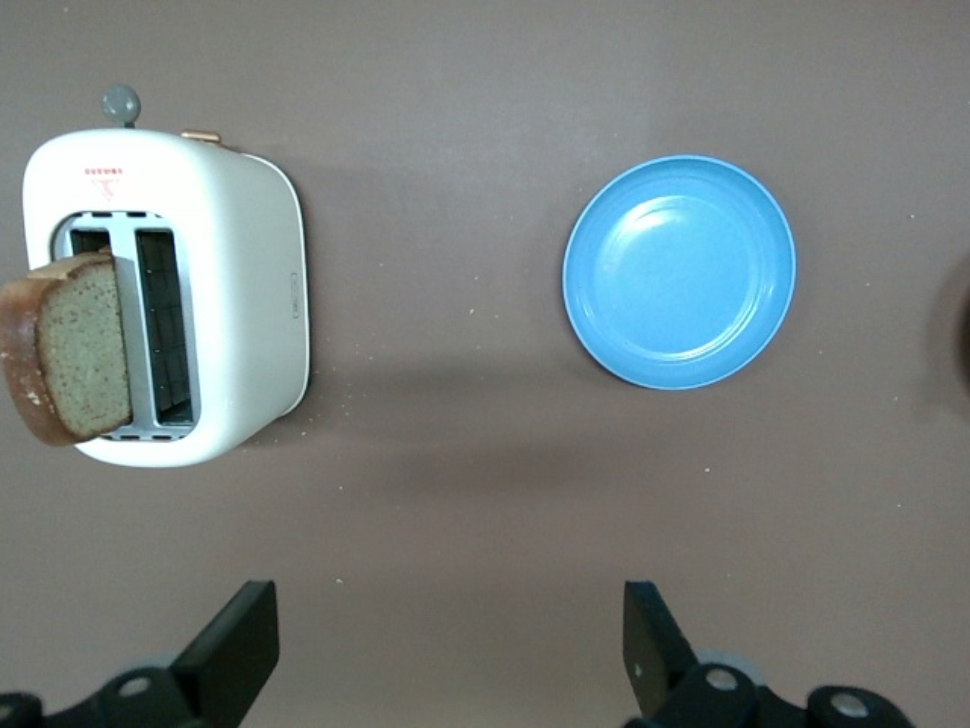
If you push the toaster sideways from its left side, as seen from the camera, does it move toward the gripper or away from the gripper? Answer: toward the gripper
After a top-bottom mirror of this image, would the blue plate at <678, 269> sit in the right or left half? Answer: right
Which direction, left or right, would you tug the toaster to get it nearer the middle of the image? Answer: right
